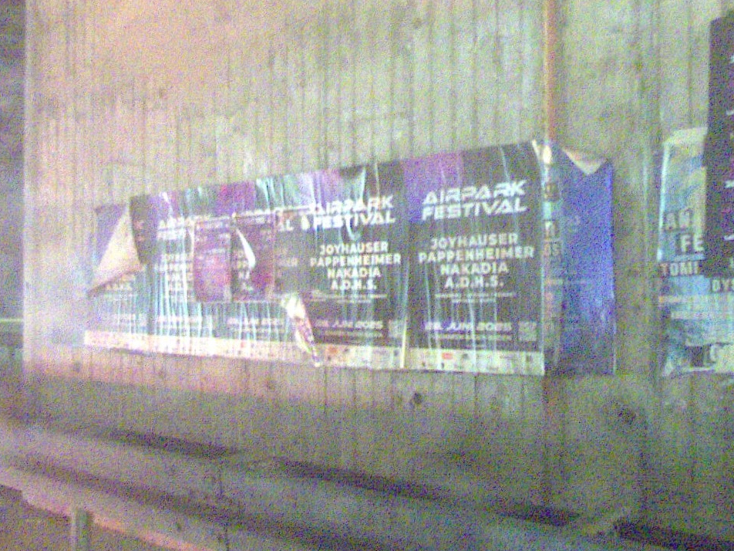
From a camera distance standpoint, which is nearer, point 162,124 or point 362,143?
point 362,143

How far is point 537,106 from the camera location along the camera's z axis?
2798 mm

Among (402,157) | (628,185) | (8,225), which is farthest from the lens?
(8,225)

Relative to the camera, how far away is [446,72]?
3043 mm

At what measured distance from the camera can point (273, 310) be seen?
11.8ft

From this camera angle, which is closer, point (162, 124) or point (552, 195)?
point (552, 195)

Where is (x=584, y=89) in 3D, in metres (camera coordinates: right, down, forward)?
(0.77, -0.64, 2.77)

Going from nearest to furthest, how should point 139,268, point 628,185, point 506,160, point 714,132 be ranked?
point 714,132 < point 628,185 < point 506,160 < point 139,268

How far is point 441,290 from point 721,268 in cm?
100

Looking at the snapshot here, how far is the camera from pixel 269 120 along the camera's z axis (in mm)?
3621

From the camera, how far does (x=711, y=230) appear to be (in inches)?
97.1

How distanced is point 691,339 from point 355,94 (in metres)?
1.66

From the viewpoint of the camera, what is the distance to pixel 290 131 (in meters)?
3.52

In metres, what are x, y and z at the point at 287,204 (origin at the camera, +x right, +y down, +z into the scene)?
(-0.37, -0.32, 3.53)

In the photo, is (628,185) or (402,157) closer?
(628,185)

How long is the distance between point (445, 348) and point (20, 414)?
7.59m

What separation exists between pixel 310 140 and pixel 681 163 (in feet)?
5.25

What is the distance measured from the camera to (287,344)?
3502mm

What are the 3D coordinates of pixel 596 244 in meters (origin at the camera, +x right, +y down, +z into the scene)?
(0.80, -0.10, 2.74)

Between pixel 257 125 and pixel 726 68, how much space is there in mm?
2049

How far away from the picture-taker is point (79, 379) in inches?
177

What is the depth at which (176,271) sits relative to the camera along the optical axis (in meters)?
3.99

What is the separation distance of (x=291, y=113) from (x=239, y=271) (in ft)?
2.52
